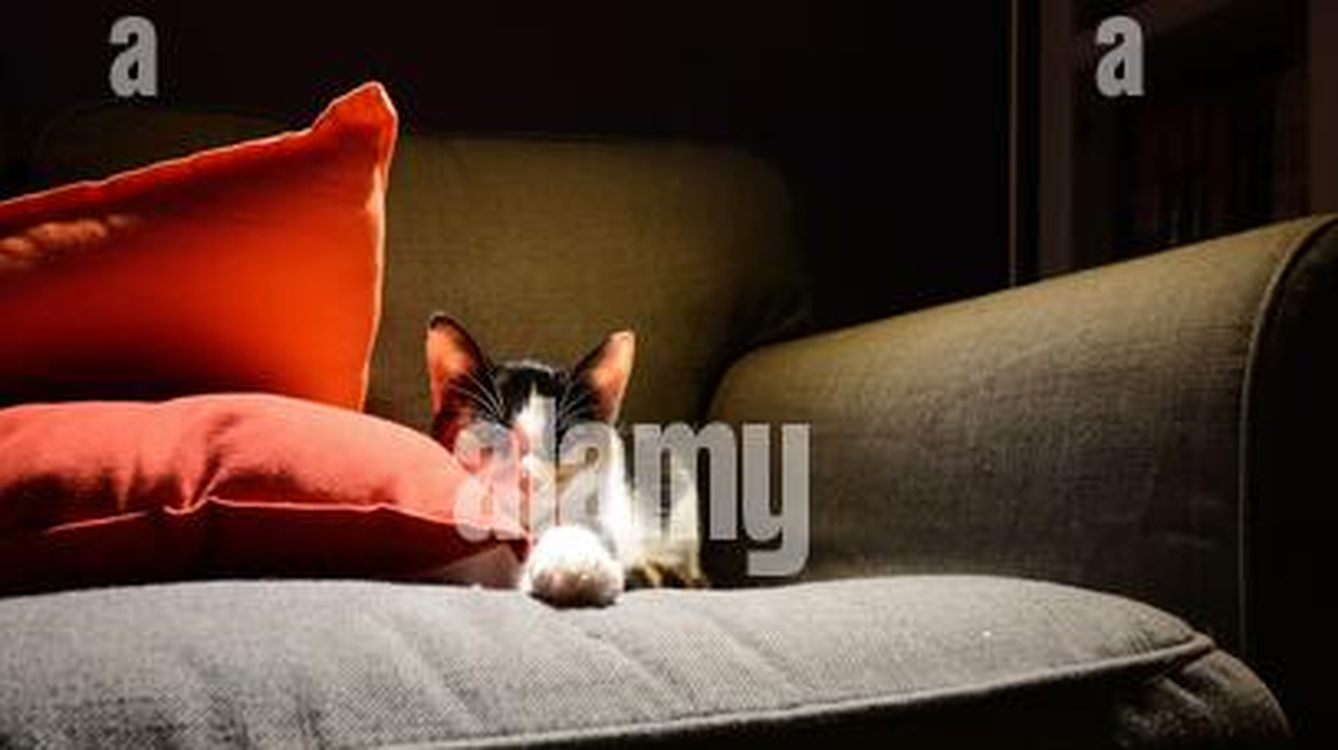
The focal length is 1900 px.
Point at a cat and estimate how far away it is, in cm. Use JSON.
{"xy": [567, 468], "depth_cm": 101.5}
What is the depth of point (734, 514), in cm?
104.2
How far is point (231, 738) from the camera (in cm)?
63.0
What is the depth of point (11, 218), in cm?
81.9
